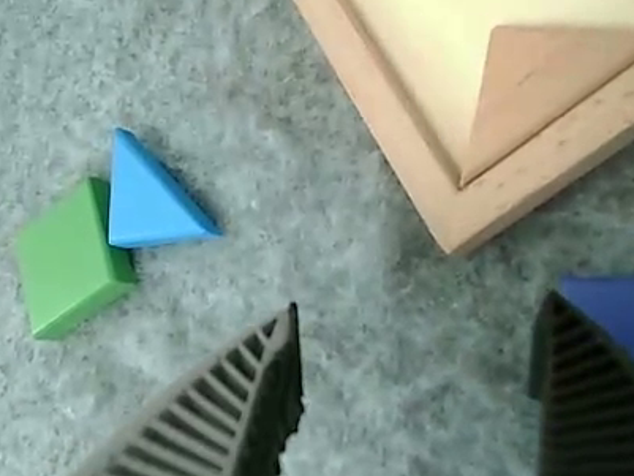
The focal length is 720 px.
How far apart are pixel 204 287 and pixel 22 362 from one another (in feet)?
0.203

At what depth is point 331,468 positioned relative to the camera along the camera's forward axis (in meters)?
0.157

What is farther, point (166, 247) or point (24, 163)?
point (24, 163)

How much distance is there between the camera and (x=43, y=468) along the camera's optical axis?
7.54 inches

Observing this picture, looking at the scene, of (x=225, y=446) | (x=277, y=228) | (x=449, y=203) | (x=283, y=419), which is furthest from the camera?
(x=277, y=228)

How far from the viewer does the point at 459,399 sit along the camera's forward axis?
0.482ft

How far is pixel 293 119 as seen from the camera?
17.1 centimetres

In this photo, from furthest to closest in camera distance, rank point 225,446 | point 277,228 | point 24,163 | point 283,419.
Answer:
point 24,163 > point 277,228 > point 283,419 > point 225,446

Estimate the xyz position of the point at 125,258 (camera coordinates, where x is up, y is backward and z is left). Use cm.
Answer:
(-0.5, -18.5, 4.8)

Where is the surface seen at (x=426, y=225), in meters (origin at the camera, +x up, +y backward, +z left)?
(0.003, -0.146, -0.022)

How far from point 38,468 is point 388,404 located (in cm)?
9.8

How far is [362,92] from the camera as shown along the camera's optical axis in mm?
155

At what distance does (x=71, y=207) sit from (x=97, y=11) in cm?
6.1

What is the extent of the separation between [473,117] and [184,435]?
0.289ft

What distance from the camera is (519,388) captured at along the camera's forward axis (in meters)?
0.142

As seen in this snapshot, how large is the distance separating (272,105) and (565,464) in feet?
0.376

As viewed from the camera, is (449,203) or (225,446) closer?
(225,446)

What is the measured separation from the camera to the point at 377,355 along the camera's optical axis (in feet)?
0.510

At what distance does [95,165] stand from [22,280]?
0.036 m

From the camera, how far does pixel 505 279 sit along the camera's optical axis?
146mm

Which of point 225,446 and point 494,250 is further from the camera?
point 494,250

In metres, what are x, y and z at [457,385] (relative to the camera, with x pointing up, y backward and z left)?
(-0.030, -0.147, -0.029)

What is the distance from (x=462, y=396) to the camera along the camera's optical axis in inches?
5.77
